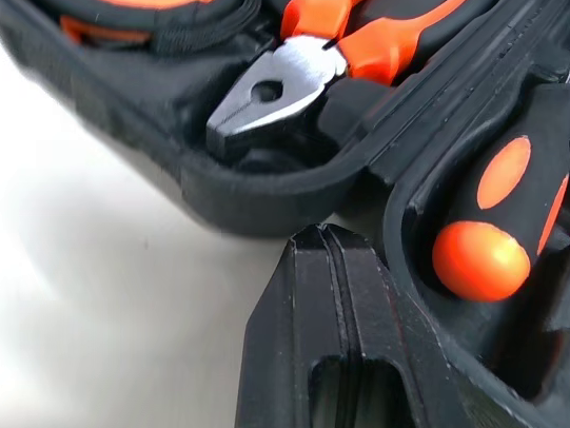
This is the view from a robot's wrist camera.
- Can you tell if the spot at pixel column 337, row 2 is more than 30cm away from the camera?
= no
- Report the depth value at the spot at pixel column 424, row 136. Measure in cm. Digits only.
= 9.6
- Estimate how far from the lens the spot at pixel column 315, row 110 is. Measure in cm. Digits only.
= 10.1
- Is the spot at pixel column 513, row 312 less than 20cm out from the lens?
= yes
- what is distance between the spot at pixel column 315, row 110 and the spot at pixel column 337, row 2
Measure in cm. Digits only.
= 4.7
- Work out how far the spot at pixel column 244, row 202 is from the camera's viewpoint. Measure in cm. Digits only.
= 8.5
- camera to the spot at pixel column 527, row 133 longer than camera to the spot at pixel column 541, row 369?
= yes
